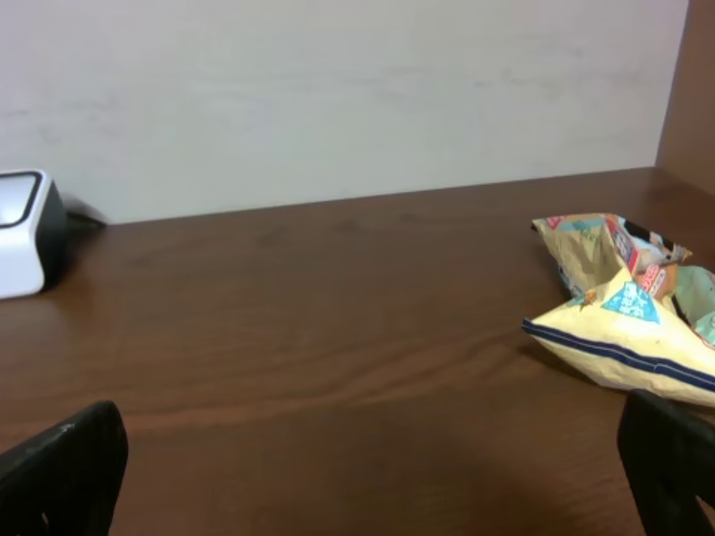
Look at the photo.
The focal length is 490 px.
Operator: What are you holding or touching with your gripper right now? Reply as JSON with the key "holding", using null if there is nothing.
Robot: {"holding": null}
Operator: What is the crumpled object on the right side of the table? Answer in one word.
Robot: Bag
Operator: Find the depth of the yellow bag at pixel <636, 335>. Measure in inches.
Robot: 10.9 in
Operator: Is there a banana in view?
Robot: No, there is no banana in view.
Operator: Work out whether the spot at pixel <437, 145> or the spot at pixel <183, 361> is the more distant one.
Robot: the spot at pixel <437, 145>
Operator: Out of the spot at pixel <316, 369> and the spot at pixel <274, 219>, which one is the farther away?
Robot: the spot at pixel <274, 219>
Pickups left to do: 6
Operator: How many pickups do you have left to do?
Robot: 6 pickups
